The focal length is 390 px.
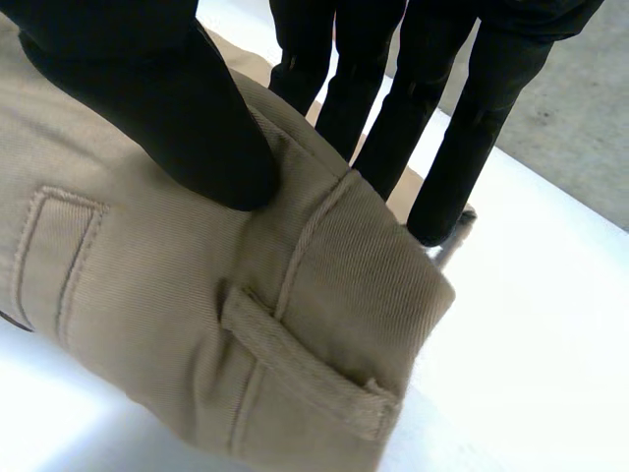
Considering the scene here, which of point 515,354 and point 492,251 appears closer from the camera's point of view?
point 515,354

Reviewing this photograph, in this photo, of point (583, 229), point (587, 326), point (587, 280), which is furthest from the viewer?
point (583, 229)

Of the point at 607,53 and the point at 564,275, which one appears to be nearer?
the point at 564,275

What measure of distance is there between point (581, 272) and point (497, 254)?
0.393 feet

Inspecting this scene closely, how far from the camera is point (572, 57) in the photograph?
543 millimetres

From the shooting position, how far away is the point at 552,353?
10.57 inches

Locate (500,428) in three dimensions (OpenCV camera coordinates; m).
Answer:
(0.101, 0.104, 0.204)

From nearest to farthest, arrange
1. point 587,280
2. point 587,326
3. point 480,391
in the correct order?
point 480,391 < point 587,326 < point 587,280

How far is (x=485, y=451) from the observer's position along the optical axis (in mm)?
189

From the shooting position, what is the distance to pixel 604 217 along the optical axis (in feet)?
1.906

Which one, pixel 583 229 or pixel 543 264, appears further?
pixel 583 229

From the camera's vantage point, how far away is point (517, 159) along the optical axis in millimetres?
624

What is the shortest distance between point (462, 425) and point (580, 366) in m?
0.135

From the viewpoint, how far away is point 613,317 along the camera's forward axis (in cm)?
34.5

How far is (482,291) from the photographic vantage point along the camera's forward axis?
0.289 meters

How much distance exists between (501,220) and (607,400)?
0.196 metres

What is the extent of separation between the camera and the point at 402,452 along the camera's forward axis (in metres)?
0.173

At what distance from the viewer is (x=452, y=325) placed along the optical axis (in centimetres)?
24.8

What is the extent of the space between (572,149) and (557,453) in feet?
1.694

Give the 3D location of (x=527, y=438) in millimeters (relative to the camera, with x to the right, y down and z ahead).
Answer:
(116, 110, 206)

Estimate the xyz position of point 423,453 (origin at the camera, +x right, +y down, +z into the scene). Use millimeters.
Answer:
(51, 102, 176)

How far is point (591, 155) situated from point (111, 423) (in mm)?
673

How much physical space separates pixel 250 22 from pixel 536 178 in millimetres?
506
